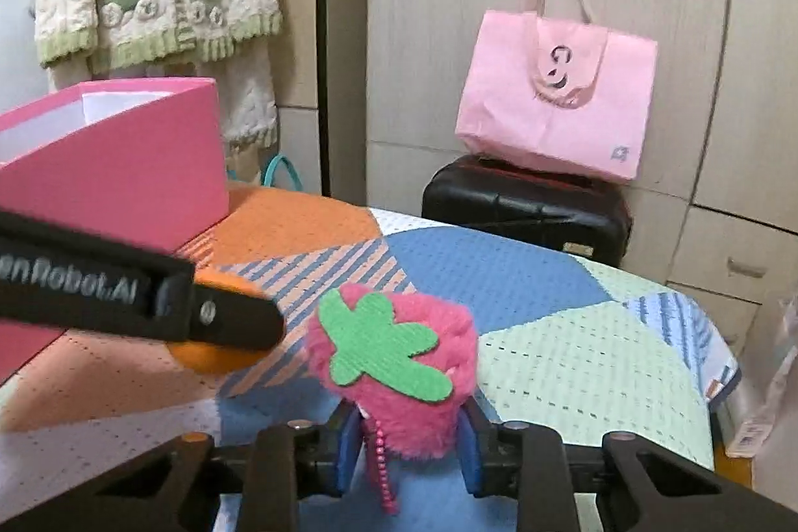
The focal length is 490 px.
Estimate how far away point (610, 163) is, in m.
0.718
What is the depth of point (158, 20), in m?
0.743
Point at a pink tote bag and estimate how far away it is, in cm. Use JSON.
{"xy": [554, 95], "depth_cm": 73.2}
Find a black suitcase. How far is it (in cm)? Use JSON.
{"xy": [580, 215], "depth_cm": 73.2}
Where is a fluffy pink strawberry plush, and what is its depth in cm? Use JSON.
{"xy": [410, 427], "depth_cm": 13.1}
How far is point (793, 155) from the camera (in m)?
0.709
